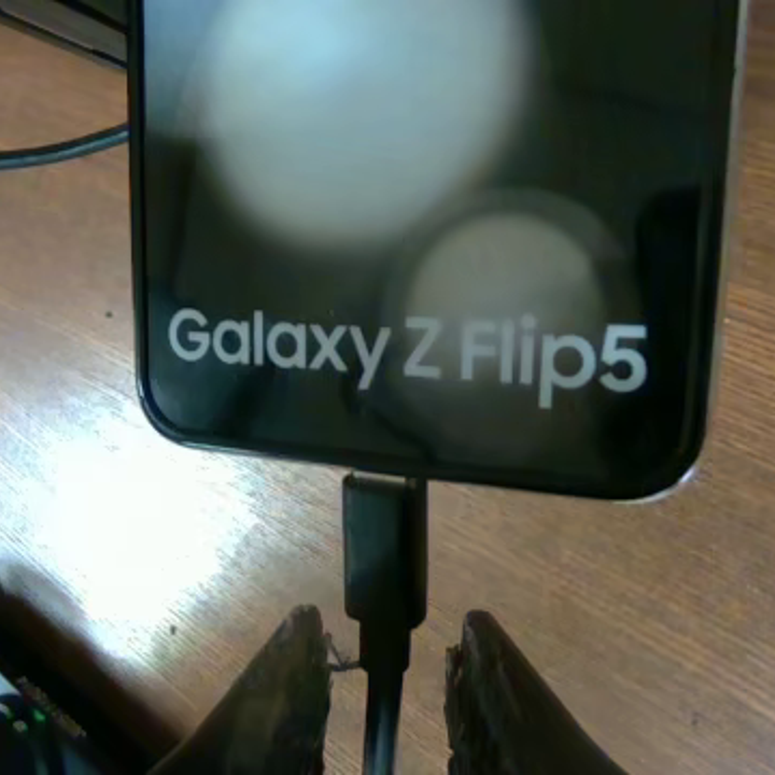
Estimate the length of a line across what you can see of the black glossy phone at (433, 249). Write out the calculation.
Actual size ≈ 6.8 cm
Edge pixels: (134, 249), (724, 249)
Apparent size = 724 − 134 = 590 px
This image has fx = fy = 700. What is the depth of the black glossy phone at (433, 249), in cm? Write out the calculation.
Distance = focal length × actual size / apparent size = 700 × 6.8 / 590 = 8.1 cm
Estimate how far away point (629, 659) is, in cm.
22.2
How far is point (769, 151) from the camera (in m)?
0.214
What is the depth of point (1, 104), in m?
0.389
